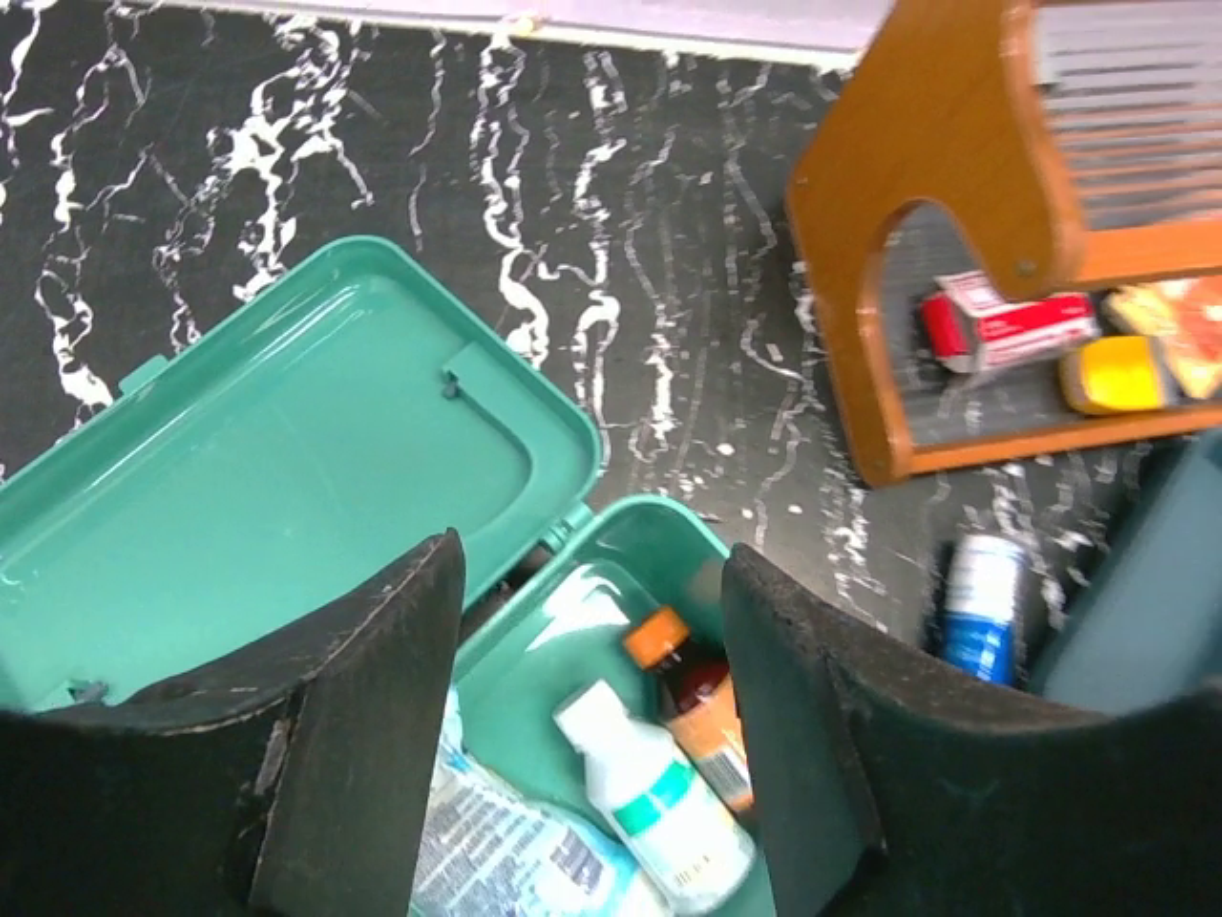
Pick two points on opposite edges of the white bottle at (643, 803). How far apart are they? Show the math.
Real span ≈ 4.2 cm
Opposite edges: (614, 827), (692, 766)
Apparent span = √((692 - 614)² + (827 - 766)²) = 99 px
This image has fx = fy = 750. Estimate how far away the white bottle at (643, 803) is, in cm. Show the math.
Depth = focal length × real span / apparent span = 750 × 4.2 / 99 = 31.8 cm
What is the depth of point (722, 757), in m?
0.32
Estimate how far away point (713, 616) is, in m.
0.32
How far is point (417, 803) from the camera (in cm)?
11.6
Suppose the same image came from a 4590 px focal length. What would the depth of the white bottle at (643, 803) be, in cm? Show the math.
Depth = focal length × real span / apparent span = 4590 × 4.2 / 99 = 194.7 cm
